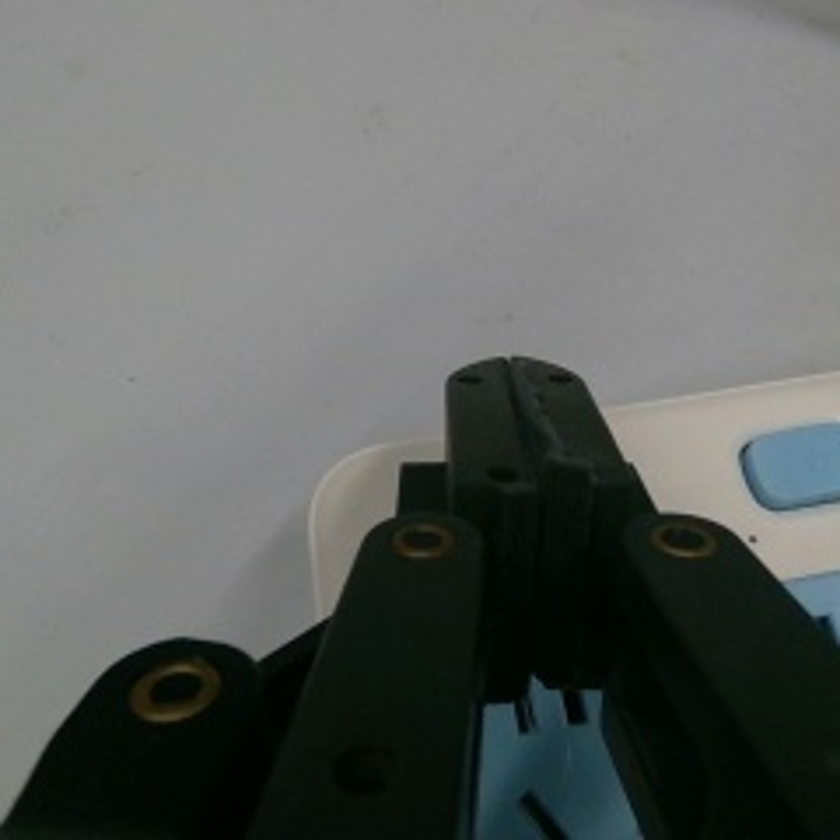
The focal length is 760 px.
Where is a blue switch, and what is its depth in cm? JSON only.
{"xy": [806, 463], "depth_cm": 11.1}
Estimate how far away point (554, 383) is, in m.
0.10
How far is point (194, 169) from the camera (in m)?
0.18
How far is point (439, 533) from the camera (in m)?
0.07
